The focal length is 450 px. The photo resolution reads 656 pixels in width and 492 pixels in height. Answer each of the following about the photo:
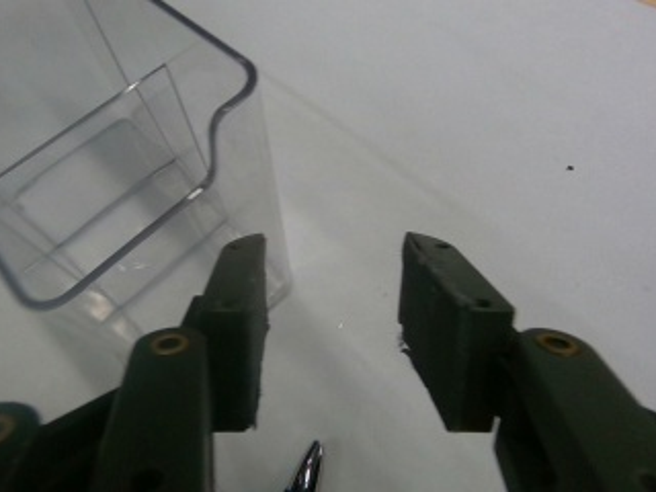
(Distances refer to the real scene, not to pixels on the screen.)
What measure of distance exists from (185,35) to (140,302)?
15.5 cm

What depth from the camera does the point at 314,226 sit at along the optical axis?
184mm

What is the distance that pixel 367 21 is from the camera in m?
0.241

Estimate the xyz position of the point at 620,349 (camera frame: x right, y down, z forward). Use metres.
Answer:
(0.101, 0.036, 0.162)

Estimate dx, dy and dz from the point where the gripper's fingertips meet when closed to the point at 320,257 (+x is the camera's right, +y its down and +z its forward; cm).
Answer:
(-0.3, -0.2, 6.5)

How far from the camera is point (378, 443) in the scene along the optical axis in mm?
147

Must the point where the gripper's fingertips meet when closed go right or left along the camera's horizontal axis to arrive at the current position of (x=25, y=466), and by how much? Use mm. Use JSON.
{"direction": "left", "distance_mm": 35}

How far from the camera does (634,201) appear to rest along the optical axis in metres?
0.189

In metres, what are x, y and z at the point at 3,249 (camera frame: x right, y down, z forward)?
(-0.140, 0.001, 0.180)

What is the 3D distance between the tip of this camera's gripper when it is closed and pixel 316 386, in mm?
60

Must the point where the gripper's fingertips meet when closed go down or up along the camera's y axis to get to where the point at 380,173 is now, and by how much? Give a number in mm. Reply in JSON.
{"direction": "up", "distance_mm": 38}

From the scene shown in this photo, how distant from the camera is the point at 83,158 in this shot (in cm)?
20.1

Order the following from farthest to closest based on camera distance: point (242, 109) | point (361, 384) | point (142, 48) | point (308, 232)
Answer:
point (142, 48), point (242, 109), point (308, 232), point (361, 384)

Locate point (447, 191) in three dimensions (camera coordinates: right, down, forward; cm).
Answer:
(5.0, -2.3, 19.2)

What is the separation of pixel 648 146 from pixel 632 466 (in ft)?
0.645

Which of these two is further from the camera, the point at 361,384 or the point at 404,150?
the point at 404,150

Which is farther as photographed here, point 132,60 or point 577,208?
point 132,60

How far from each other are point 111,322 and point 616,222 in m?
0.202

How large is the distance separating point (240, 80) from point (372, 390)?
16.1cm

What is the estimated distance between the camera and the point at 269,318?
6.54 inches

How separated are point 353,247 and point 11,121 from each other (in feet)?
0.607

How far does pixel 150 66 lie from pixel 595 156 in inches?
8.59

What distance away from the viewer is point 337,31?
238 millimetres

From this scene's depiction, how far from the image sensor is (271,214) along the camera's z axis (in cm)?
18.7

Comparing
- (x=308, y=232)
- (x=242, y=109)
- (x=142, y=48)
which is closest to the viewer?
(x=308, y=232)

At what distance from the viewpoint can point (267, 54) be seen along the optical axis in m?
0.232

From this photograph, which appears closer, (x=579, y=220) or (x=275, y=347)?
(x=275, y=347)
